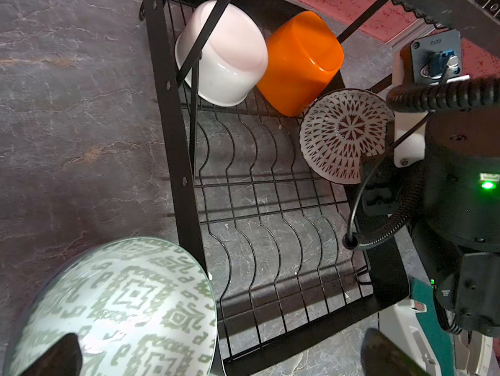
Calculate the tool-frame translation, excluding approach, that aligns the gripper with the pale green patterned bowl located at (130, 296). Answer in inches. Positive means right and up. [-2.2, -2.1]
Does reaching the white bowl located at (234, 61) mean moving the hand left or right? right
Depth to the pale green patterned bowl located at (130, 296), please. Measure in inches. 7.2
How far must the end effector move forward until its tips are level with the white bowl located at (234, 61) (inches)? 10.7
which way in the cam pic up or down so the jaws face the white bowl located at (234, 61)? up
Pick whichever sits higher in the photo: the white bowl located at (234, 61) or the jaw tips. the white bowl located at (234, 61)
